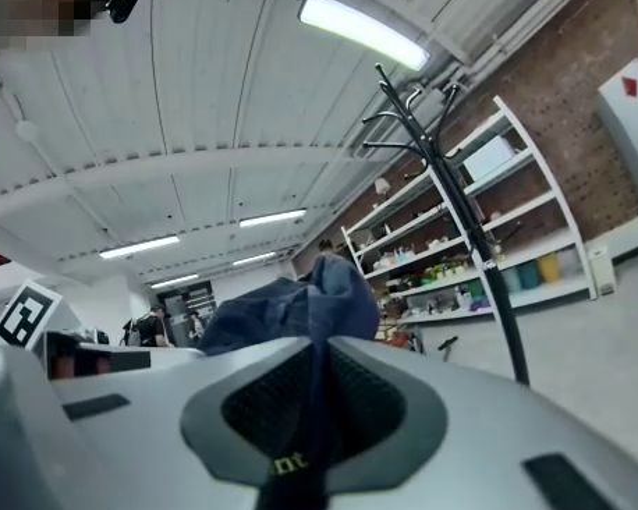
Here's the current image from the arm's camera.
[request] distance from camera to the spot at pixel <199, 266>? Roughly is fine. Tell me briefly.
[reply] It's about 4.8 metres away.
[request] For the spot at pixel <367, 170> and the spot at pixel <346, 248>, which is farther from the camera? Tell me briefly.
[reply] The spot at pixel <346, 248>, I'd say.
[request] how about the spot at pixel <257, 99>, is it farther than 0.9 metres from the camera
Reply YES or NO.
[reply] YES.
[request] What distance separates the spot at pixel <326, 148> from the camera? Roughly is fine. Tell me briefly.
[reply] 2.7 metres, roughly.
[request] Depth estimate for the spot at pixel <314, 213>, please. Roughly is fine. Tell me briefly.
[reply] 5.0 metres, roughly.
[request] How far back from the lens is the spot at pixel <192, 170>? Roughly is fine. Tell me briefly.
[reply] That's 2.0 metres.
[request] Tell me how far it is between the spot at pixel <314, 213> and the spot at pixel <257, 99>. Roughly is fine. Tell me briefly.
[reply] About 3.4 metres apart.
